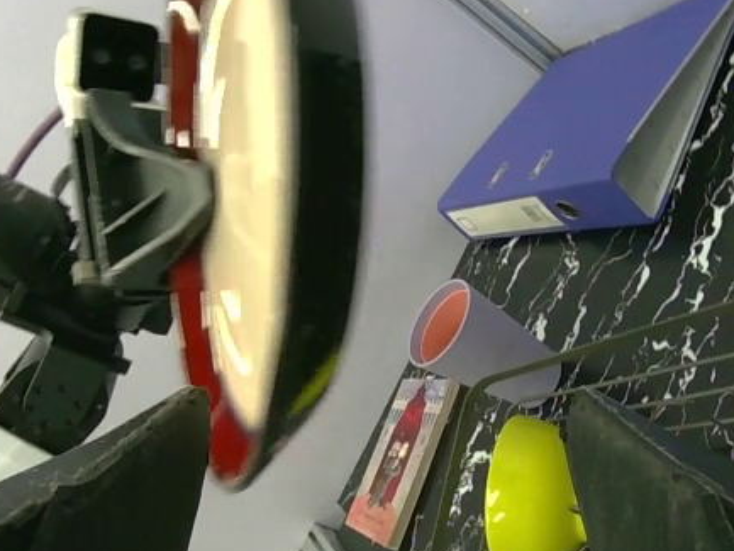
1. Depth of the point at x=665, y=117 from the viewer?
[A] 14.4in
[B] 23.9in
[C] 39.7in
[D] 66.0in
[B]
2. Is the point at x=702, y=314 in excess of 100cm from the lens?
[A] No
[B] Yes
[A]
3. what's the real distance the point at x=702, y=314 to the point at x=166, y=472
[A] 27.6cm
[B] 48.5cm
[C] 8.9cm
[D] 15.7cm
[B]
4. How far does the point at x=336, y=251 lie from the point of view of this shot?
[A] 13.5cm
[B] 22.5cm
[A]
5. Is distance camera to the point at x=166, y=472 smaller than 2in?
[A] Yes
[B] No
[B]
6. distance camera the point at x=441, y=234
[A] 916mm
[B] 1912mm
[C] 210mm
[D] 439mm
[A]
